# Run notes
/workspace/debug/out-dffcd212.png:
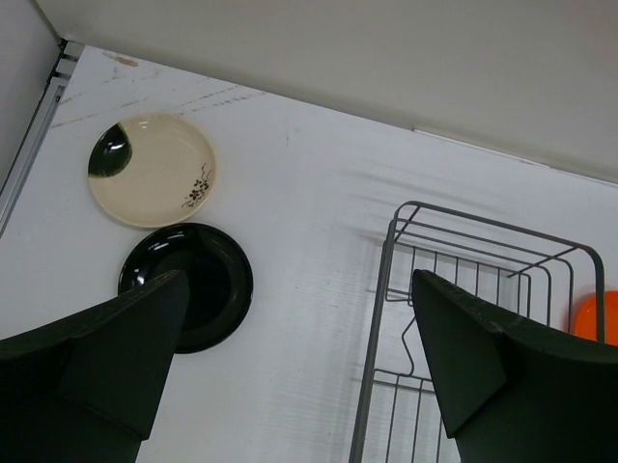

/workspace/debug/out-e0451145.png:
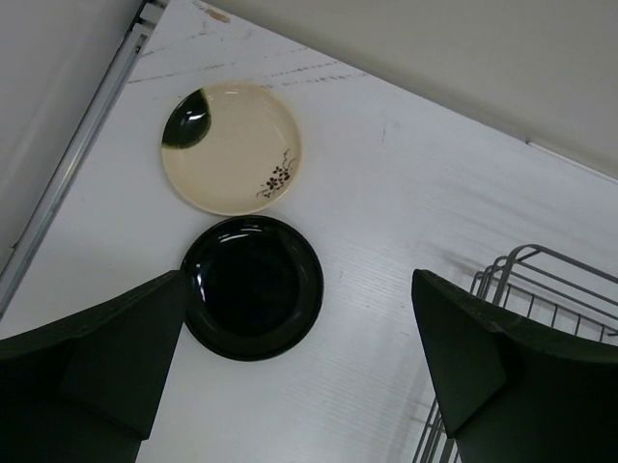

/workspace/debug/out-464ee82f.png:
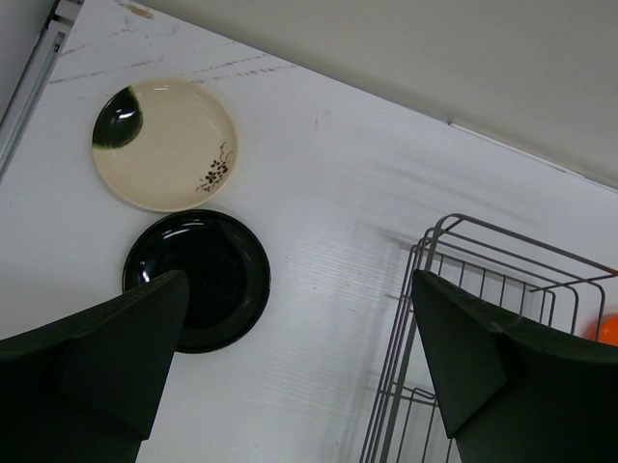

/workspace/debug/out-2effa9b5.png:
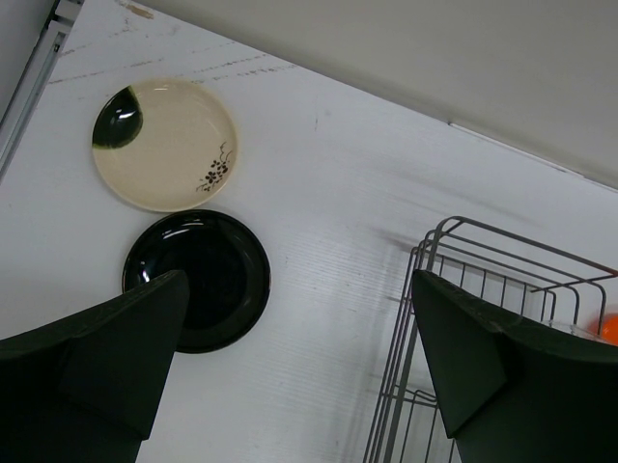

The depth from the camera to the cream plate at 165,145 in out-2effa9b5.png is 0.418 m.
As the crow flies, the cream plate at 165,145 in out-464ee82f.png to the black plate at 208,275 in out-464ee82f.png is 0.154 m.
